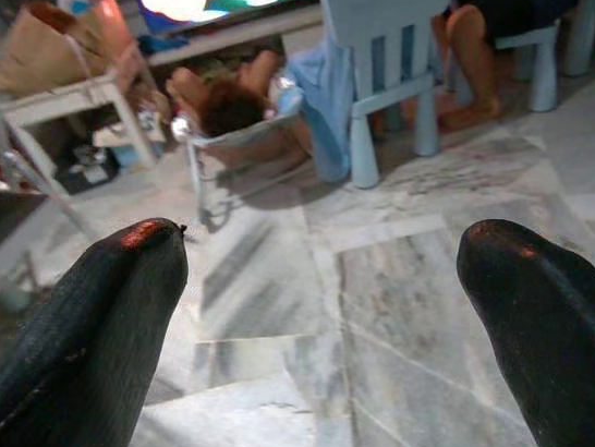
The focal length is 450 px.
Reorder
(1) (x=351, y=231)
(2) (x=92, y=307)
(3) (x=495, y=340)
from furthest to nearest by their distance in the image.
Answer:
(1) (x=351, y=231) → (3) (x=495, y=340) → (2) (x=92, y=307)

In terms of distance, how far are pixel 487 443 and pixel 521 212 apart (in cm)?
61.5

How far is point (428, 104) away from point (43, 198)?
108.1 centimetres

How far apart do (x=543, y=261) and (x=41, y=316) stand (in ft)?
0.263

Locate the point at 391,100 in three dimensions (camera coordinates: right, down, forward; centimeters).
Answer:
(27.1, -35.3, 127.2)

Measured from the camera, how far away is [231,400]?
95.5cm

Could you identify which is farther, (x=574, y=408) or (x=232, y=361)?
(x=232, y=361)

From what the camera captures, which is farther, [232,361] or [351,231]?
[351,231]

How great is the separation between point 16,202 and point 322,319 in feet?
2.463

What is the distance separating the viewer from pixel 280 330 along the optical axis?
1060 mm

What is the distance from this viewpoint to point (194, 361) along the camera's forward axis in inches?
41.52

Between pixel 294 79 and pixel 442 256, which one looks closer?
pixel 442 256

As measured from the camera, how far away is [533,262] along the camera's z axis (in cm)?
7.8

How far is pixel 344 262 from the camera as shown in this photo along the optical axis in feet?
3.852

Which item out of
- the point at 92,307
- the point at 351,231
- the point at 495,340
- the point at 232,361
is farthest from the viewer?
the point at 351,231

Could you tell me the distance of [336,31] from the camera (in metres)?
1.061

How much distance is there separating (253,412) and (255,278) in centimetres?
37.6

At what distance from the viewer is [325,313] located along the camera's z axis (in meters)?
1.065

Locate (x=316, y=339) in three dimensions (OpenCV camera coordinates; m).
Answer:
(0.043, 0.266, 1.016)

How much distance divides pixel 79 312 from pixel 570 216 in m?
1.262

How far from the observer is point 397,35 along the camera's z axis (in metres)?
1.149

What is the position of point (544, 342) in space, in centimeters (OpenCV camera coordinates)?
(4.2, 2.0, 7.5)

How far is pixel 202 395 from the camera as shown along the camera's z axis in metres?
0.982
